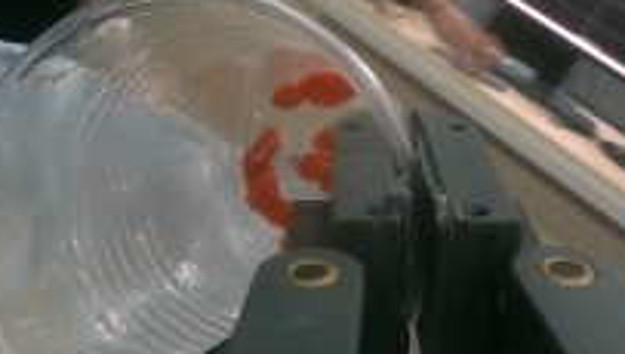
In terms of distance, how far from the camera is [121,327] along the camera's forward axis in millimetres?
161

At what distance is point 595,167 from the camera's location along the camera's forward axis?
4.504 ft

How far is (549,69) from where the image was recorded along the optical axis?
5.658 ft

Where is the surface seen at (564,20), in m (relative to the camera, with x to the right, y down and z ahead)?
(0.633, -0.393, 1.626)

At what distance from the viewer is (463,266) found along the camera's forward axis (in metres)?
0.08

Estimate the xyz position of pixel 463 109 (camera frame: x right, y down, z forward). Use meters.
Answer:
(0.325, -0.147, 1.421)

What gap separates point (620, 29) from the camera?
158.5 cm

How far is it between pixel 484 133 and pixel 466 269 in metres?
1.40

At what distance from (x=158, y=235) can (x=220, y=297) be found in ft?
0.07

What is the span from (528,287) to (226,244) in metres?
0.11

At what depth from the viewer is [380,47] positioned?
1456mm

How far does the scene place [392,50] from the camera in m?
1.45

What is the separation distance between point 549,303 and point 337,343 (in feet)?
0.07

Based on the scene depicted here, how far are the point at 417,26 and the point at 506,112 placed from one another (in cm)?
31.5

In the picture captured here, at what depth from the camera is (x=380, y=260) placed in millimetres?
80

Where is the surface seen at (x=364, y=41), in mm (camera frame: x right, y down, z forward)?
(118, -303, 1472)

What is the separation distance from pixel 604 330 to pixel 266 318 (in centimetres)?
3.1

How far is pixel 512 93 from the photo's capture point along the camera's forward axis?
1541 mm
